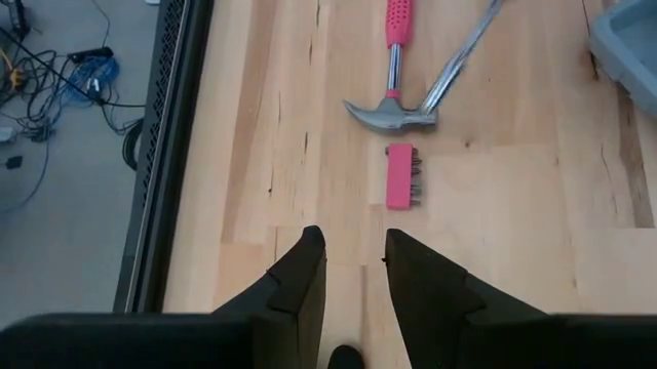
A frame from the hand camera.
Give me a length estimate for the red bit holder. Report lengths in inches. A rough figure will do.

2 inches

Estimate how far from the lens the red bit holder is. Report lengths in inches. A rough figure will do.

10 inches

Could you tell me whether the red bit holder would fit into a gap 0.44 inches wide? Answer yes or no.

no

